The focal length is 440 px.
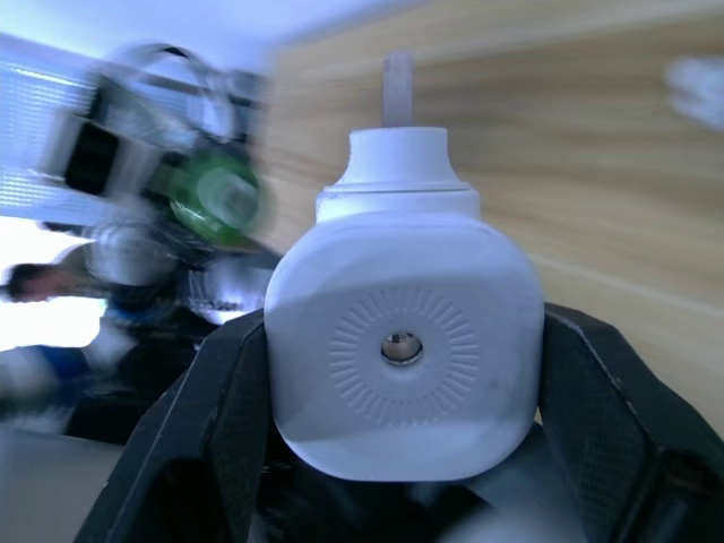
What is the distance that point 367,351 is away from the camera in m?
0.086

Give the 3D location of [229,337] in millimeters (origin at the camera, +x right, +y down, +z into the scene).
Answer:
(-24, 11, 80)

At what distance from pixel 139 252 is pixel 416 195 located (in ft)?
1.096

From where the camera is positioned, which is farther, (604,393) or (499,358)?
(499,358)

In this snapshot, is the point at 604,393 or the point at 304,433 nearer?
the point at 604,393

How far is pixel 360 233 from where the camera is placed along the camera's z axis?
82 millimetres

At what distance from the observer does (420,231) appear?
0.267 ft

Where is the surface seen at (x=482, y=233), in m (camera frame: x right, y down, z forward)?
(0.022, -0.008, 0.082)

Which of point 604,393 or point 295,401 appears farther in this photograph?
point 295,401

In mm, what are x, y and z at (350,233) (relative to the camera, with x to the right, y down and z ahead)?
(-3, -8, 82)

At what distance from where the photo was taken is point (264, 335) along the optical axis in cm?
8.7

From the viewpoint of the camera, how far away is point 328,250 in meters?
0.082

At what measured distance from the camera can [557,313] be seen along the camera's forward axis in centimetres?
8.6

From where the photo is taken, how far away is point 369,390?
0.290 feet

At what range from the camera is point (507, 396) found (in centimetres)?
8.8

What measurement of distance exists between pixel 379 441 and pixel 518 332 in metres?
0.036

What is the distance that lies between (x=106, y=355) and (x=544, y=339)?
0.428m

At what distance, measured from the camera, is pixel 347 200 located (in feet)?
0.292

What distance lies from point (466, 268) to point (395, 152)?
0.027m
